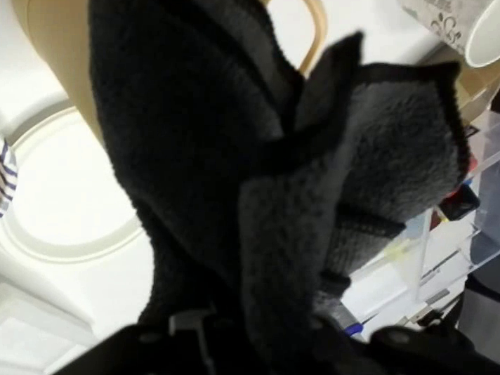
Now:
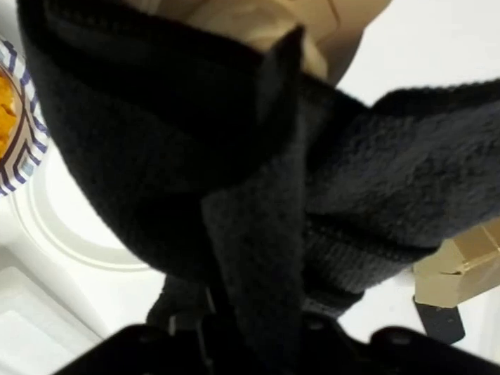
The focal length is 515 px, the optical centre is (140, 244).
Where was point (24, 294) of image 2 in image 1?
[17, 302]
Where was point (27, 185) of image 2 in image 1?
[3, 216]
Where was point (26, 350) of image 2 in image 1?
[23, 344]
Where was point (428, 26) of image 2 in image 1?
[286, 29]
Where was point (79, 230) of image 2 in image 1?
[46, 239]
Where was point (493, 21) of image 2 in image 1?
[331, 16]
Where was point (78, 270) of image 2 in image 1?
[50, 270]
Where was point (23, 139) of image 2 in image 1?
out of view
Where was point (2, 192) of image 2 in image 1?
out of view
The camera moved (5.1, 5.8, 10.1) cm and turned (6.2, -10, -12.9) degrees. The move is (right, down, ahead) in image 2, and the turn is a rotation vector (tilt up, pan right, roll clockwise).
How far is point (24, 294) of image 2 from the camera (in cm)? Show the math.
Match in image 1: (17, 302)
Lens distortion: small
Without the rotation = (17, 302) rotated by (-6.2, 10, 12.9) degrees = (91, 338)
Shift in x = 91 − 24 = 67 px
Pixels from centre = 91 − 140 = -49 px
Depth = (focal length × move right − pixels from centre × move ahead) / shift = (515 × 5.1 − (-49) × 10.1) / 67 = (2626.5 − (-494.9)) / 67 = 3121.4 / 67 = 46.6 cm
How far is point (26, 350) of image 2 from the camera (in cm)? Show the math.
Match in image 1: (23, 344)
Lens distortion: small
Without the rotation = (23, 344) rotated by (-6.2, 10, 12.9) degrees = (87, 380)
Shift in x = 87 − 26 = 61 px
Pixels from centre = 87 − 140 = -53 px
Depth = (focal length × move right − pixels from centre × move ahead) / shift = (515 × 5.1 − (-53) × 10.1) / 61 = (2626.5 − (-535.3)) / 61 = 3161.8 / 61 = 51.8 cm
